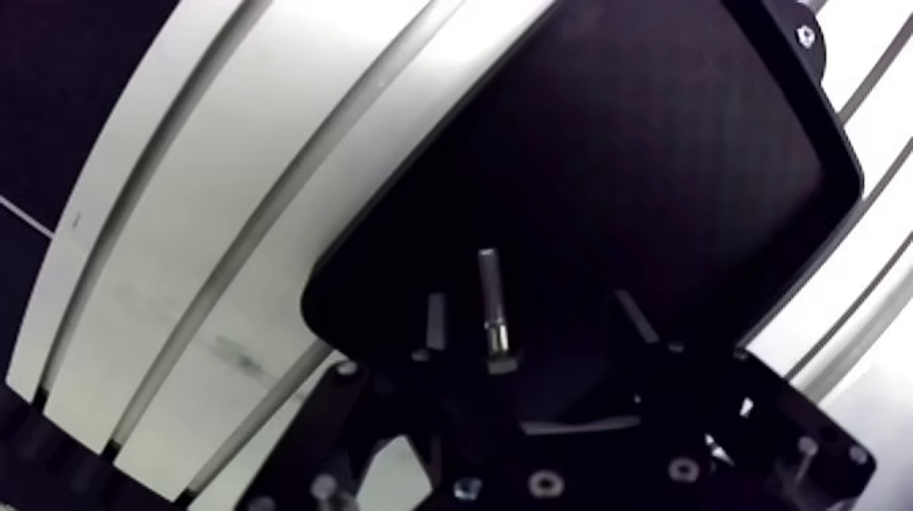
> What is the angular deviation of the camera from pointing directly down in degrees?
24
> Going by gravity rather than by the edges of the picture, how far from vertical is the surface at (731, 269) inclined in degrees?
88
